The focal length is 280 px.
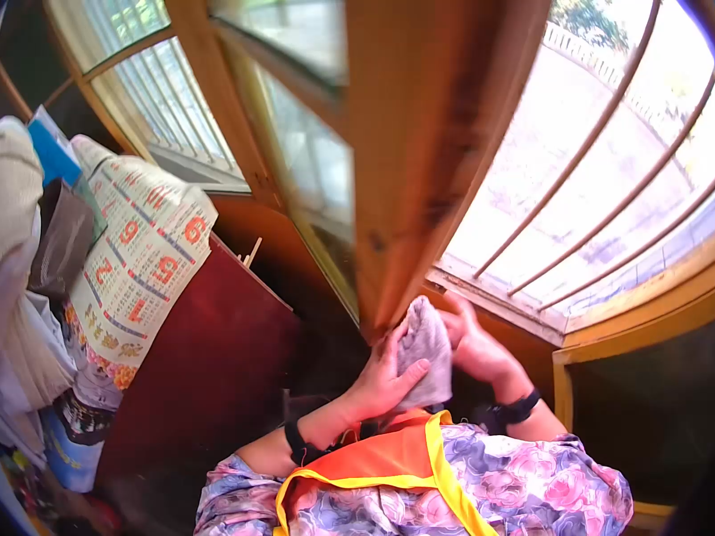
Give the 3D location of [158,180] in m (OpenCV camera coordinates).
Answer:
(-0.253, -0.109, 0.271)

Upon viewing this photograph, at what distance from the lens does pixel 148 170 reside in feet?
0.924

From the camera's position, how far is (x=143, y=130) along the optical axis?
0.849m

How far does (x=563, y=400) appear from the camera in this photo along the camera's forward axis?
0.501 meters

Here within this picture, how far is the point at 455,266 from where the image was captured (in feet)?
2.212

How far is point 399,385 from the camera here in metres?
0.323

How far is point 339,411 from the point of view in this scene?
31.2 cm

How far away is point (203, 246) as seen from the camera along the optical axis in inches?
11.87

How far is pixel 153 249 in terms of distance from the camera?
0.762 ft

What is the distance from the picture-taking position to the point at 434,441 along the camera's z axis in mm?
241

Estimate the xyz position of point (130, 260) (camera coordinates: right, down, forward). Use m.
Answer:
(-0.246, -0.005, 0.223)

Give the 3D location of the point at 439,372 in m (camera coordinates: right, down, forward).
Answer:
(0.103, 0.132, 0.317)
